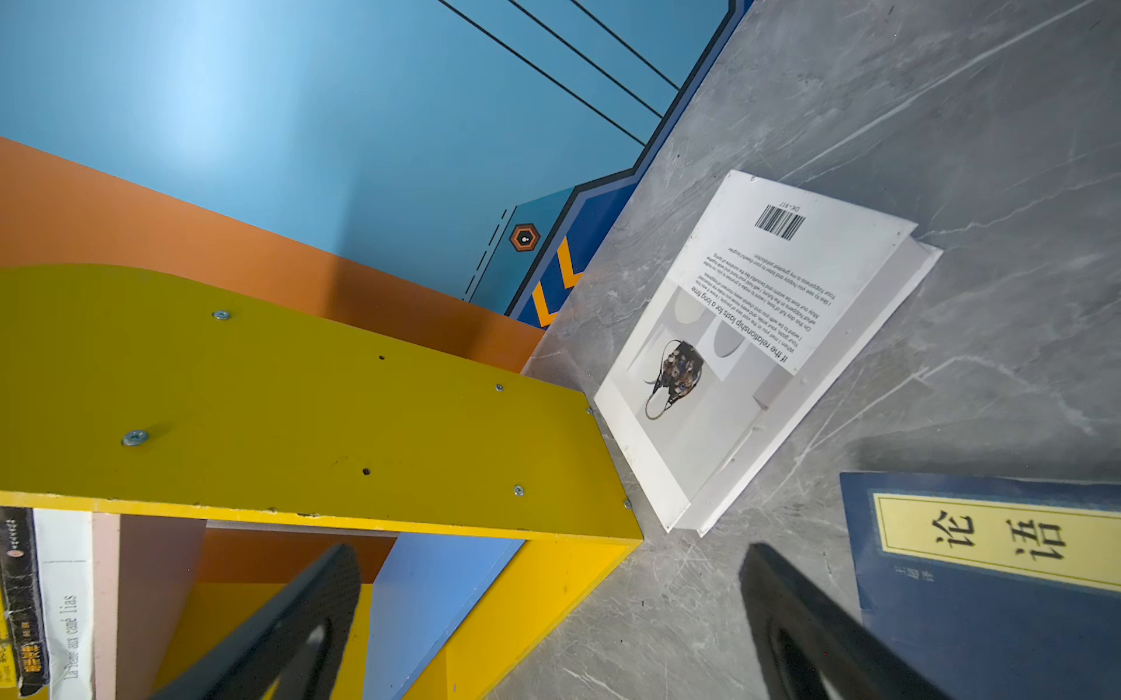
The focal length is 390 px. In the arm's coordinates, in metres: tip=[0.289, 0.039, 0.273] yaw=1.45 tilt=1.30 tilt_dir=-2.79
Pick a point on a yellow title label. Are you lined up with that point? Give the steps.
Yellow title label: pixel (967, 538)
Where the gripper would land if lowered vertically: (945, 583)
Gap right in the image ≈ 0.017 m
Gap up in the image ≈ 0.018 m
Image right, in the arm's axes = (cos(yaw), sin(yaw)) = (cos(1.45), sin(1.45)) = (0.121, 0.993)
Image up, in the arm's axes = (-sin(yaw), cos(yaw)) = (-0.993, 0.121)
Move = gap right × image right + gap up × image up = 0.017 × (0.121, 0.993) + 0.018 × (-0.993, 0.121) = (-0.016, 0.019) m
Goal = tip + move = (0.289, 0.039) + (-0.016, 0.019) = (0.273, 0.058) m
Length of the move = √((-0.016)² + 0.019²) = 0.025 m
Lined up (within 0.02 m)? 0.025 ≥ 0.02, so no
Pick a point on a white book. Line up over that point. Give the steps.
White book: pixel (796, 268)
Where the gripper would land if lowered vertically: (945, 583)
Gap right in the image ≈ 0.006 m (as if seen from straight overhead; perspective puts the point's pixel left of the landing spot)
Gap up in the image ≈ 0.186 m
Image right, in the arm's axes = (cos(yaw), sin(yaw)) = (cos(1.45), sin(1.45)) = (0.121, 0.993)
Image up, in the arm's axes = (-sin(yaw), cos(yaw)) = (-0.993, 0.121)
Move = gap right × image right + gap up × image up = 0.006 × (0.121, 0.993) + 0.186 × (-0.993, 0.121) = (-0.184, 0.028) m
Goal = tip + move = (0.289, 0.039) + (-0.184, 0.028) = (0.105, 0.067) m
Length of the move = √((-0.184)² + 0.028²) = 0.186 m
Lined up already (within 0.02 m)? 0.186 ≥ 0.02, so no
